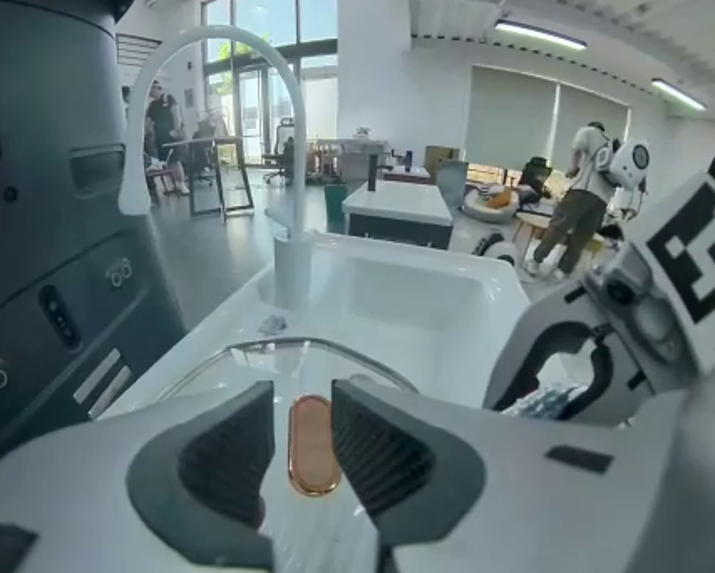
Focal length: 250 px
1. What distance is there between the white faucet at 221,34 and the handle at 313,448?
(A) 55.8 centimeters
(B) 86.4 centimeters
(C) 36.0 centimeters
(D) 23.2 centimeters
C
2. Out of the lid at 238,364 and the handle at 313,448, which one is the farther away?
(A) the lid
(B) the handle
A
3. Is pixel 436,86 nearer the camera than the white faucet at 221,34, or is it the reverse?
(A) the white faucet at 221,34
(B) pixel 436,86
A
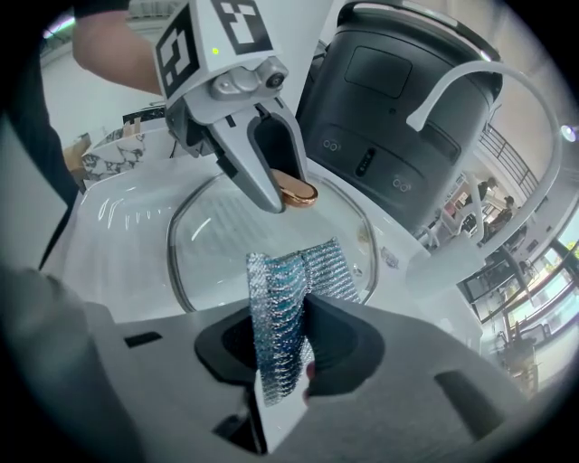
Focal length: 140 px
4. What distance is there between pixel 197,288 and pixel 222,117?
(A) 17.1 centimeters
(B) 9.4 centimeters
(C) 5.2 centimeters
A
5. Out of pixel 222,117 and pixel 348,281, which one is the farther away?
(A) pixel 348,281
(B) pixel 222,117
A
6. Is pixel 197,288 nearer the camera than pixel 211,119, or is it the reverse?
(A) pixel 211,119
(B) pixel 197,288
A
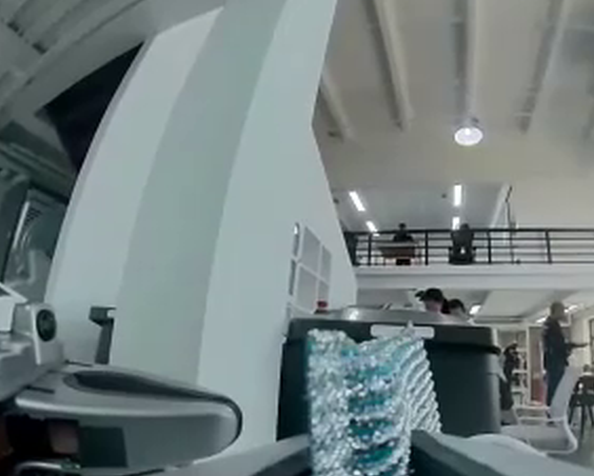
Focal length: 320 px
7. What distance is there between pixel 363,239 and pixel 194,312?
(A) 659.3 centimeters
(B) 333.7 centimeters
A
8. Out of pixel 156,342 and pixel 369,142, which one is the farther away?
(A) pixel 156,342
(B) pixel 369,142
B
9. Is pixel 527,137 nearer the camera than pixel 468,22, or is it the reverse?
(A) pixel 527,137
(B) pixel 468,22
B
